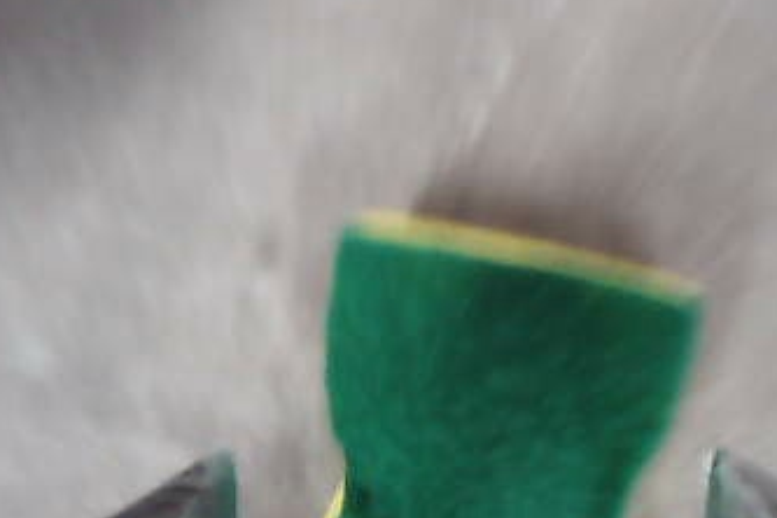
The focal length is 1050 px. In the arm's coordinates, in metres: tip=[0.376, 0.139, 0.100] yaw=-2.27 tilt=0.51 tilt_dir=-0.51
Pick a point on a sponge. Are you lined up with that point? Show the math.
Sponge: pixel (505, 372)
Going straight down, the gripper lands at: (501, 462)
Error right in the picture ≈ 0.000 m
Error up in the picture ≈ 0.016 m
Picture right, in the arm's axes = (cos(yaw), sin(yaw)) = (cos(-2.27), sin(-2.27)) = (-0.644, -0.765)
Picture up, in the arm's axes = (-sin(yaw), cos(yaw)) = (0.765, -0.644)
Move = error right * picture right + error up * picture up = 0.000 * (-0.644, -0.765) + 0.016 * (0.765, -0.644) = (0.012, -0.010) m
New position = tip + move = (0.376, 0.139) + (0.012, -0.010) = (0.388, 0.129) m
Distance to move = sqrt(0.012^2 + (-0.010)^2) = 0.016 m
Lined up (within 0.02 m)? 0.016 < 0.02, so yes
